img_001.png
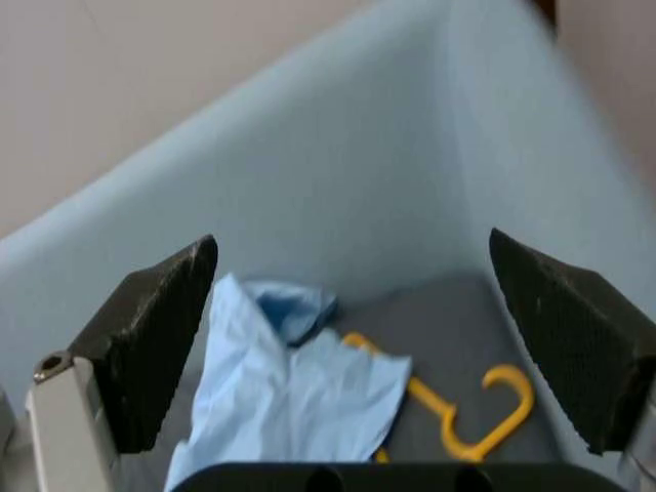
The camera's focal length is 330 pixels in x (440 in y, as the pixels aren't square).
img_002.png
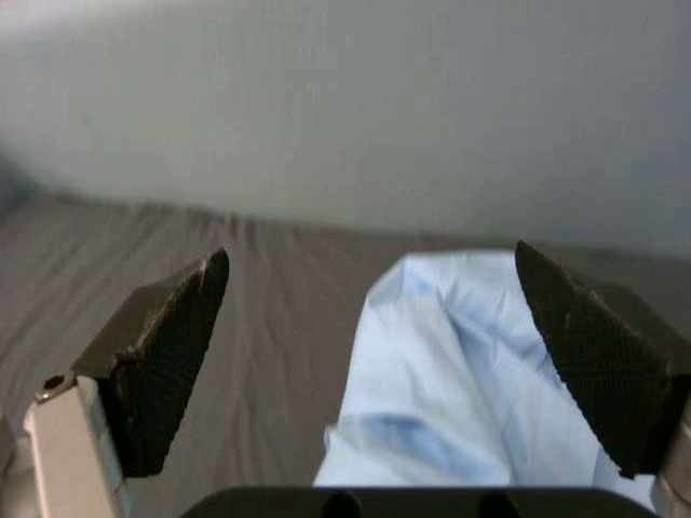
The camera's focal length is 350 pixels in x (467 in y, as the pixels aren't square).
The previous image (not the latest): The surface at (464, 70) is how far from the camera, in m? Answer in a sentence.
Its depth is about 0.473 metres.
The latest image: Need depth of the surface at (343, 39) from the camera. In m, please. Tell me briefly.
Roughly 0.481 metres.
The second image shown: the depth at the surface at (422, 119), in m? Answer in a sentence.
I'd say 0.505 metres.
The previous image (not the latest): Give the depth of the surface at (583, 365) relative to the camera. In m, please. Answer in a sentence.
It's 0.082 metres away.
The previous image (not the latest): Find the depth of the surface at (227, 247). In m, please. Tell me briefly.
Close to 0.659 metres.
